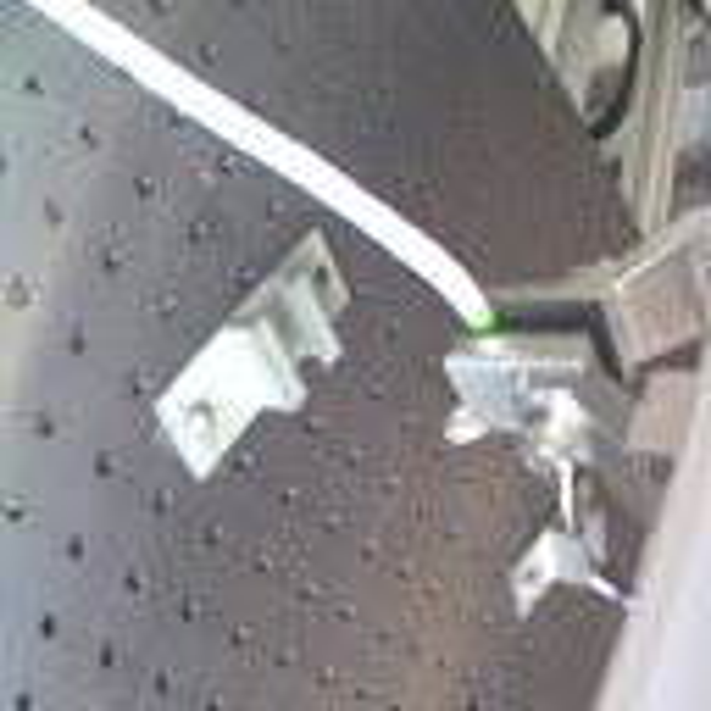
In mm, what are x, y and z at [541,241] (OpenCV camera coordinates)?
(116, -54, 346)

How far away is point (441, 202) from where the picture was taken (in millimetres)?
295

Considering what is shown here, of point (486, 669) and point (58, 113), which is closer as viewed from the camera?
point (58, 113)

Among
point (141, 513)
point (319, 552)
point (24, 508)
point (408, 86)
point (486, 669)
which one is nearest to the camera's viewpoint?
point (24, 508)

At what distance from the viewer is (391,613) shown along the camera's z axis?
0.280 m

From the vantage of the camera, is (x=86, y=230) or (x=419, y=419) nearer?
(x=86, y=230)

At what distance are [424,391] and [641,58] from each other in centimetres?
80.0

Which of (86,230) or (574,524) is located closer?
(86,230)

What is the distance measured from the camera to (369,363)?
0.885ft

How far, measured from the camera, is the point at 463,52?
30.5 cm

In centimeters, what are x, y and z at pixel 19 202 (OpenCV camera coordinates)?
(-11.4, -4.1, 18.0)

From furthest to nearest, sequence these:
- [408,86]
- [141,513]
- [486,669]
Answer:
[486,669], [408,86], [141,513]

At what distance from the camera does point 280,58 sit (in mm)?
239

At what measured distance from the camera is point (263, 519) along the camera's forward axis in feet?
0.783

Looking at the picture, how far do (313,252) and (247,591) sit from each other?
0.360ft

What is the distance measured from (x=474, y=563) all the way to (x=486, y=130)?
18.1 cm

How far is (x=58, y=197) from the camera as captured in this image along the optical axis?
0.188 metres

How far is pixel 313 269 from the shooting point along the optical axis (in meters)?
0.248

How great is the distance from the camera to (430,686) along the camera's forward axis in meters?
0.298

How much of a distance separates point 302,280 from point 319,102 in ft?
0.223

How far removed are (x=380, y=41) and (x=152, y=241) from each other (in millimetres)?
135

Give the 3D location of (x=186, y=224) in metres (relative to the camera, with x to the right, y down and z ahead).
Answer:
(-0.063, -0.039, 0.217)

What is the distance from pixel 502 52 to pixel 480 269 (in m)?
0.102
